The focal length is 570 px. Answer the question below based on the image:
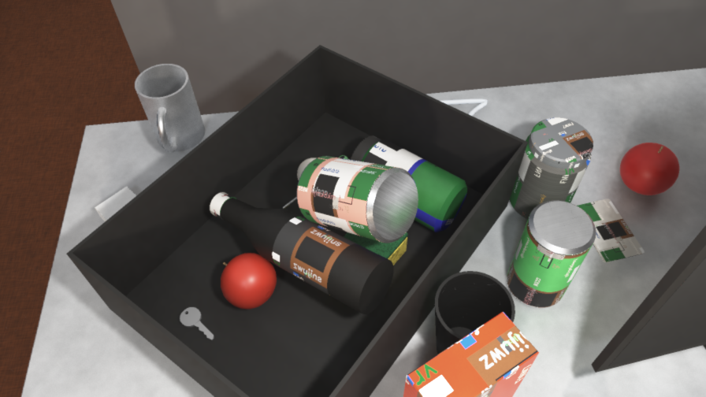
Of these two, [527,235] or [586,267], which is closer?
[527,235]

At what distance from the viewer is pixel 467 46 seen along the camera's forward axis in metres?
1.22

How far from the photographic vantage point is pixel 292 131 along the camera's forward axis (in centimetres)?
79.5

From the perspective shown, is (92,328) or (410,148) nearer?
(92,328)

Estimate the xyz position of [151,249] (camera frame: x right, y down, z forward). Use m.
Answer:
(-0.234, 0.059, 0.665)

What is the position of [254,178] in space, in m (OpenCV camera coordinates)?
(-0.133, -0.027, 0.771)

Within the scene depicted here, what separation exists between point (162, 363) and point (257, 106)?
1.033 ft

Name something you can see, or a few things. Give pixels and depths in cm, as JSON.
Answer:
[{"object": "cup", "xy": [468, 306], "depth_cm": 60.3}, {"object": "mug", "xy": [170, 107], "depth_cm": 74.4}, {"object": "can", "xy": [550, 253], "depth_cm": 56.2}]

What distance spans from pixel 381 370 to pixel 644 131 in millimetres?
525

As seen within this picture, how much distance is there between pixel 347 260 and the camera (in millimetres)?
564

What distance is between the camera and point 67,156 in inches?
79.08

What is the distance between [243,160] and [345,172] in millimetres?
216

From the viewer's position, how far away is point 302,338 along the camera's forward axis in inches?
24.82

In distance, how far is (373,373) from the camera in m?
0.55

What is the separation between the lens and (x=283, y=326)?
639mm

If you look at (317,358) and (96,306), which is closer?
(317,358)

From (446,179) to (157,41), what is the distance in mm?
727

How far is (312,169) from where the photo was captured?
592mm
